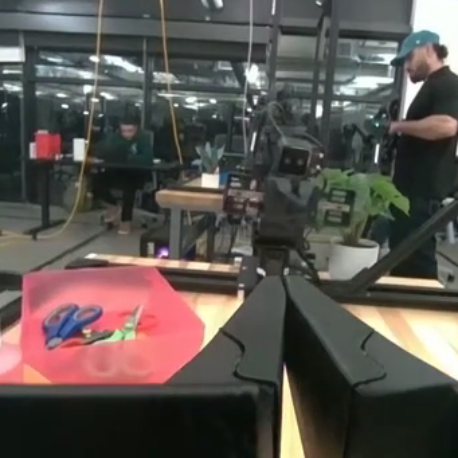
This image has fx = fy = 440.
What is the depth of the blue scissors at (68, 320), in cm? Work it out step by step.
Actual span ≈ 7.7 cm
Edges: (44, 333), (96, 306)
Span in the image = √((96 - 44)² + (333 - 306)²) = 59 px
Depth = focal length · actual span / span in the image = 440 · 7.7 / 59 = 57.4 cm
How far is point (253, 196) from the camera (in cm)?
60.1
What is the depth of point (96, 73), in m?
4.398
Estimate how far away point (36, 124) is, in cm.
449.2
